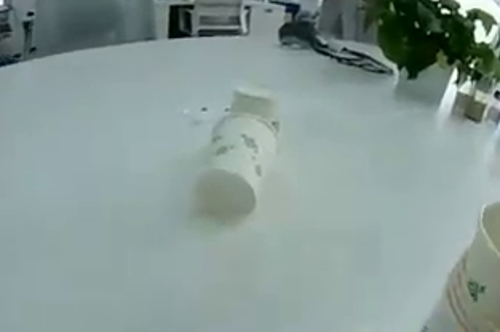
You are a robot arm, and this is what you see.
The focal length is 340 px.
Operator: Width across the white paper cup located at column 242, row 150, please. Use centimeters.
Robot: approx. 5.0 centimeters
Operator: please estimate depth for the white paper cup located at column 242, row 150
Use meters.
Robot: approx. 0.295 meters
